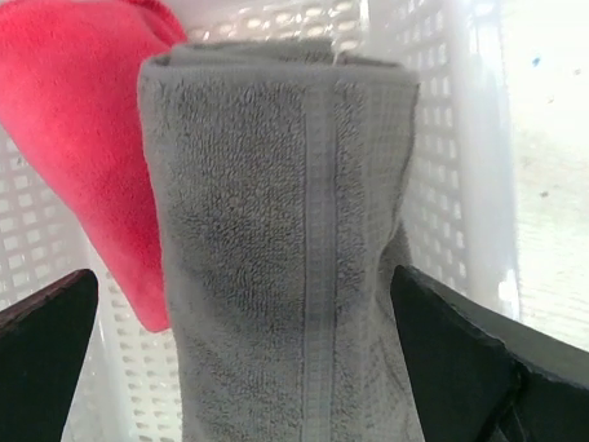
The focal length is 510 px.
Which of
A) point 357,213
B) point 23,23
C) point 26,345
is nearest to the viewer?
point 26,345

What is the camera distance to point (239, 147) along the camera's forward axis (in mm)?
154

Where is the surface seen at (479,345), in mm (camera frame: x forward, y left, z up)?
(92, -33, -22)

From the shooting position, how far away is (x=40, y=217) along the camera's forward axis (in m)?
0.29

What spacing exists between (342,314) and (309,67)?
8.3cm

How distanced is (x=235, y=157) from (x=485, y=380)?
0.10 meters

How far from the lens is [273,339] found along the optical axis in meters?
0.17

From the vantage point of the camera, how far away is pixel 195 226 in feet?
0.54

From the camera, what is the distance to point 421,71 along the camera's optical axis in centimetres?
18.0

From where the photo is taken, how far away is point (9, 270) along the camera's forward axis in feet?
0.90

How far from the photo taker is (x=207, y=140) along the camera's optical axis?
0.15 m

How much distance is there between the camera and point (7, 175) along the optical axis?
272 millimetres

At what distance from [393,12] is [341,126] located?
8.5 cm

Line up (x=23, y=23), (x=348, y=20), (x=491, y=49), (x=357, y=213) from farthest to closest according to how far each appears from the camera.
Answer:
1. (x=348, y=20)
2. (x=23, y=23)
3. (x=357, y=213)
4. (x=491, y=49)

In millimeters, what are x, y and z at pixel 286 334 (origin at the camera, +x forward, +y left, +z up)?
(172, 3, -38)

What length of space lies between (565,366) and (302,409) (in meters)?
0.12

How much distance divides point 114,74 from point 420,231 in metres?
0.14

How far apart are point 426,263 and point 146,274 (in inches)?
4.81

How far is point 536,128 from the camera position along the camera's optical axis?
0.24 meters

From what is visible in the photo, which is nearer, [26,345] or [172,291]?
[26,345]

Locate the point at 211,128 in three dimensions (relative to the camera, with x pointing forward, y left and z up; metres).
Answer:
(0.153, 0.026, 0.028)

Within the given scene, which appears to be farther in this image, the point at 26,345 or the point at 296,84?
the point at 296,84

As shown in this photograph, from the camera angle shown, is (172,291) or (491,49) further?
(172,291)
